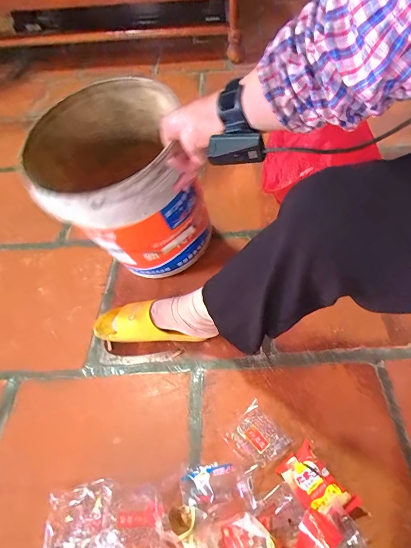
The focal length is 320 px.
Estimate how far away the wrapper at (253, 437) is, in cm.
53.0
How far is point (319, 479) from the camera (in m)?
0.46
